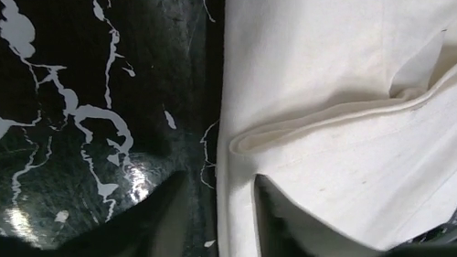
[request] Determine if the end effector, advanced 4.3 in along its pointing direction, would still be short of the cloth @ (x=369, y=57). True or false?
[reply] False.
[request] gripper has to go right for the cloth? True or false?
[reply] True.
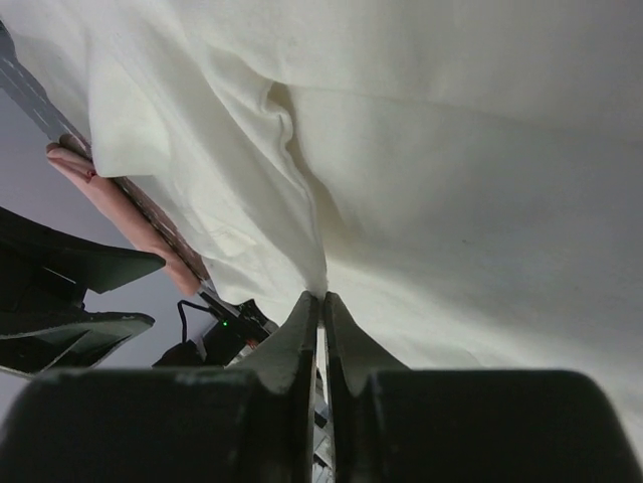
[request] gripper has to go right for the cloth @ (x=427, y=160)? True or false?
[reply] True.
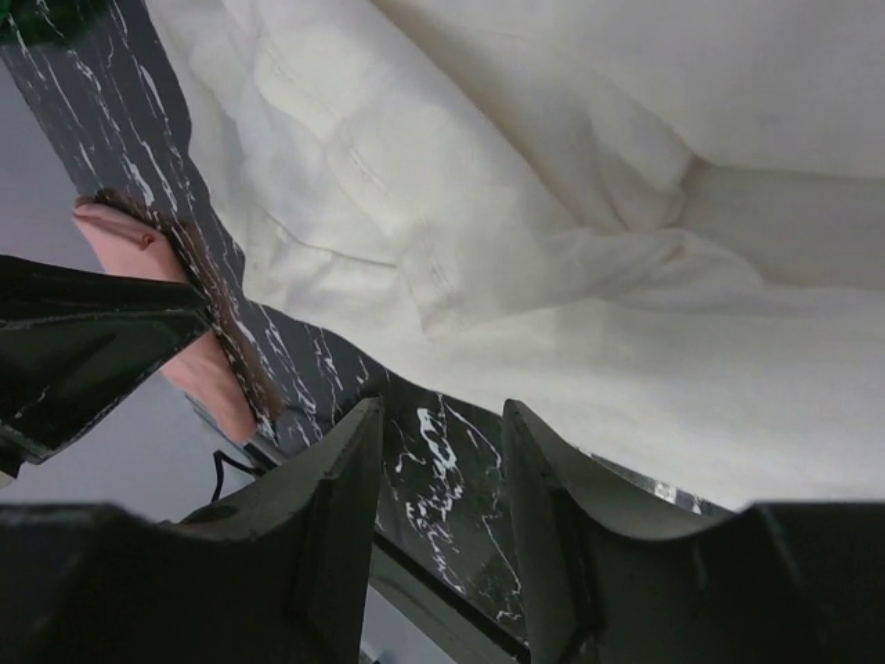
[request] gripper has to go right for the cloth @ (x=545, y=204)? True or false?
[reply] True.
